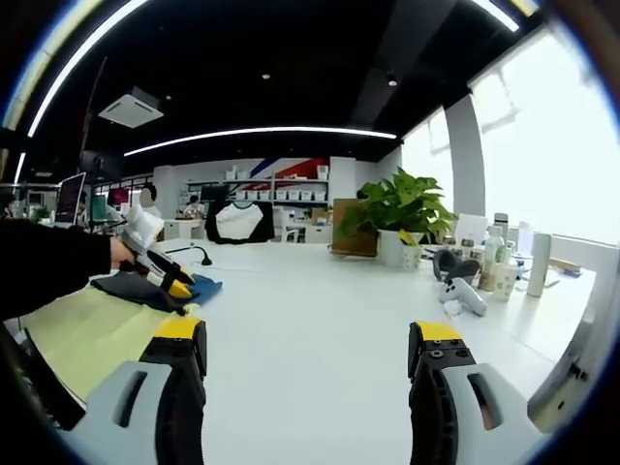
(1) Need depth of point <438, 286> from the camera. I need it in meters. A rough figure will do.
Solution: 0.46 meters
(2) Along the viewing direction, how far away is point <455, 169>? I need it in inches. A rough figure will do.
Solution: 83 inches
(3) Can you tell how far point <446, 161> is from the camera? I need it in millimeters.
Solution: 2350 millimeters
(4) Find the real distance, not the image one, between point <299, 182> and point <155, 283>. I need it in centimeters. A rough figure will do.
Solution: 511 centimeters
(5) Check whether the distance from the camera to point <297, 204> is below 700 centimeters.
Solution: yes
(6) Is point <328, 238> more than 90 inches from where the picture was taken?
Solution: yes
